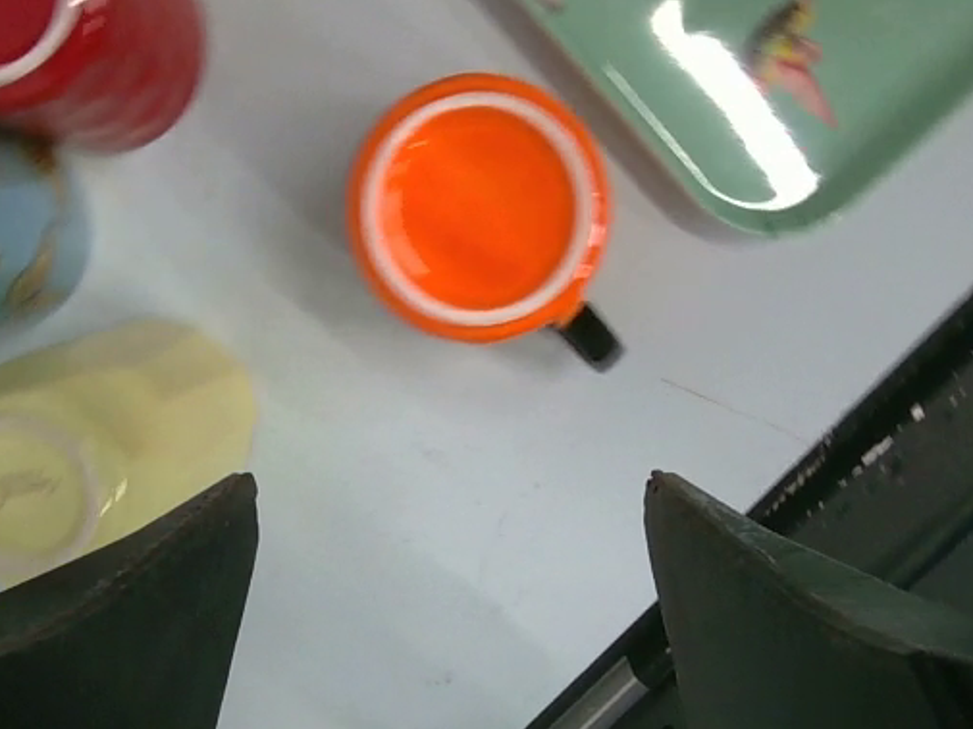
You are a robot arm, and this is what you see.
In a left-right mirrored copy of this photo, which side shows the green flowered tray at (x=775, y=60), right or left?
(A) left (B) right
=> A
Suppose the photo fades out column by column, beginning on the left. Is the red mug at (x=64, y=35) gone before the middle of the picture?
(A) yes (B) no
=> A
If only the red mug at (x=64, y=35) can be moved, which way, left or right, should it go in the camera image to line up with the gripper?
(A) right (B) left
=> A
